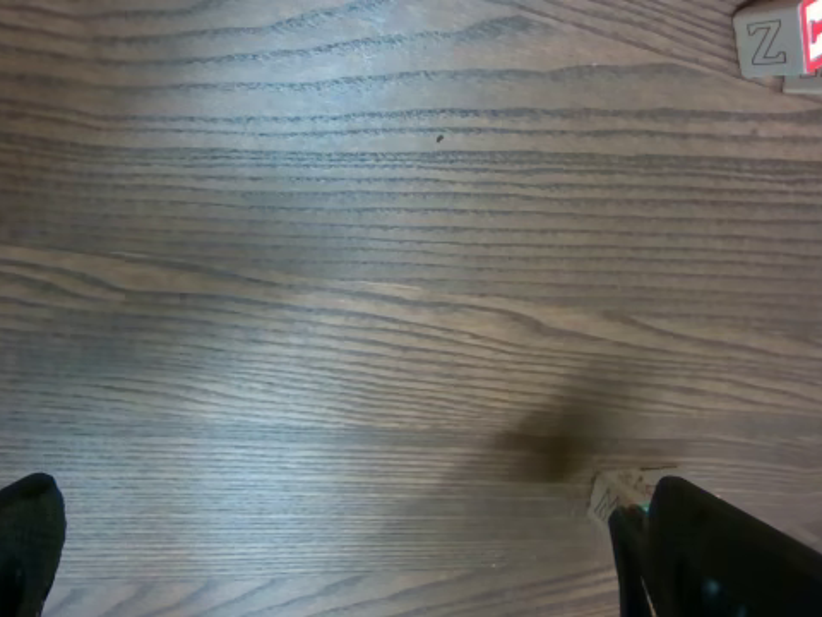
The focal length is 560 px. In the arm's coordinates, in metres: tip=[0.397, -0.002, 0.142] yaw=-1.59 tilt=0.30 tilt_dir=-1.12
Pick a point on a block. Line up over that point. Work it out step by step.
Block: at (795, 33)
Spot straight below the gripper: (250, 280)
Gap right in the picture ≈ 0.225 m
Gap up in the picture ≈ 0.100 m
Picture right, in the arm's axes = (cos(yaw), sin(yaw)) = (cos(-1.59), sin(-1.59)) = (-0.019, -1.000)
Picture up, in the arm's axes = (-sin(yaw), cos(yaw)) = (1.000, -0.019)
Move = gap right × picture right + gap up × picture up = 0.225 × (-0.019, -1.000) + 0.100 × (1.000, -0.019) = (0.096, -0.227) m
New position = tip + move = (0.397, -0.002) + (0.096, -0.227) = (0.493, -0.229) m
Distance to move = √(0.096² + (-0.227)²) = 0.246 m
Lined up before the move (within 0.02 m)? 0.246 ≥ 0.02, so no
